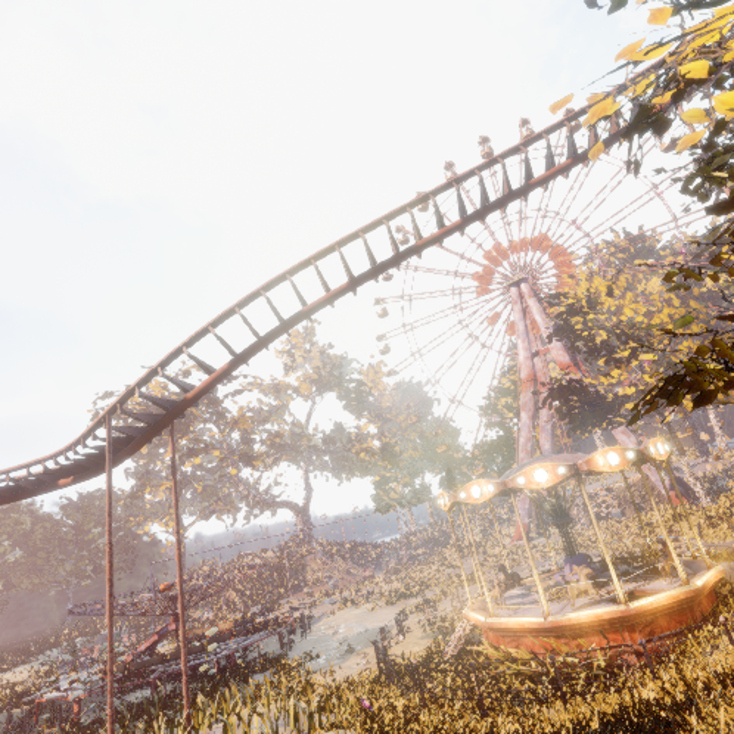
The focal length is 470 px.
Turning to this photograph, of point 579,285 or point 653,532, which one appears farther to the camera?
point 579,285

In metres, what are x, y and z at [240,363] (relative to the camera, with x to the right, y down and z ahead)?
(-3.90, -0.15, 14.95)

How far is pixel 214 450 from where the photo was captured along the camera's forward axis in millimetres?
57888

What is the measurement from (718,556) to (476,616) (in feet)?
32.2

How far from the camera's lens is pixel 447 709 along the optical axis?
1299 cm

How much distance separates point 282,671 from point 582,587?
11.9m

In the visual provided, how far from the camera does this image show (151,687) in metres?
20.6

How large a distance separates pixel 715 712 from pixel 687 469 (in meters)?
31.3

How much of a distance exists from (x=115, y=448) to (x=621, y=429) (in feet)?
138

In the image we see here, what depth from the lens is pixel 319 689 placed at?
1650cm

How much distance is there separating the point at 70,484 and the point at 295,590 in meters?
38.0

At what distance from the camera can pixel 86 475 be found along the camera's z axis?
18.4 meters

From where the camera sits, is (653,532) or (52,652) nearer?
(653,532)

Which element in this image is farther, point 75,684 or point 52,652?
point 52,652

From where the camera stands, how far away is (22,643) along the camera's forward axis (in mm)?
53730

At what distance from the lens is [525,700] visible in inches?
468

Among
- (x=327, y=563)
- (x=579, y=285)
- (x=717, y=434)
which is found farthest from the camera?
(x=717, y=434)

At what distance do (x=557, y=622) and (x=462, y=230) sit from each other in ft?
41.0

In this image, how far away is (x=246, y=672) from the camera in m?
20.1

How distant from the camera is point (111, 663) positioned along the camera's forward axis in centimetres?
1324

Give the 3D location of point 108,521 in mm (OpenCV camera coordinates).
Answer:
(-7496, 4446, 14356)

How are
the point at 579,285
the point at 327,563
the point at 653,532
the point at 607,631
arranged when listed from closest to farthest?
1. the point at 607,631
2. the point at 653,532
3. the point at 579,285
4. the point at 327,563

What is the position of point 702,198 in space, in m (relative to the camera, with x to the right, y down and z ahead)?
(2.67, -1.35, 3.57)
